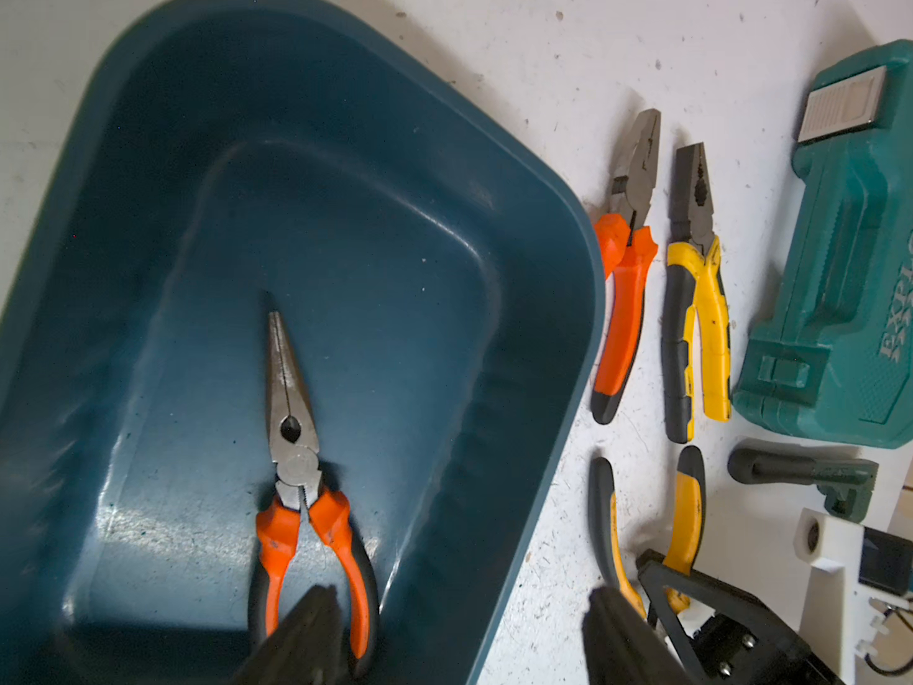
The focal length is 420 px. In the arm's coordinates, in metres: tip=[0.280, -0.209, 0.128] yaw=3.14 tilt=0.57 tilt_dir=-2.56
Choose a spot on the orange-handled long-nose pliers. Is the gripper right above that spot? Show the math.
Orange-handled long-nose pliers: pixel (293, 445)
Spot straight below the gripper: (350, 448)
Error right in the image ≈ -0.025 m
Error up in the image ≈ 0.008 m
Image right, in the arm's axes = (cos(yaw), sin(yaw)) = (cos(3.14), sin(3.14)) = (-1.000, 0.002)
Image up, in the arm's axes = (-sin(yaw), cos(yaw)) = (-0.002, -1.000)
Move = error right × image right + error up × image up = -0.025 × (-1.000, 0.002) + 0.008 × (-0.002, -1.000) = (0.025, -0.008) m
Target = tip + move = (0.280, -0.209) + (0.025, -0.008) = (0.305, -0.217) m
Distance to move = √(0.025² + (-0.008)²) = 0.026 m
Lined up (within 0.02 m)? 0.026 ≥ 0.02, so no
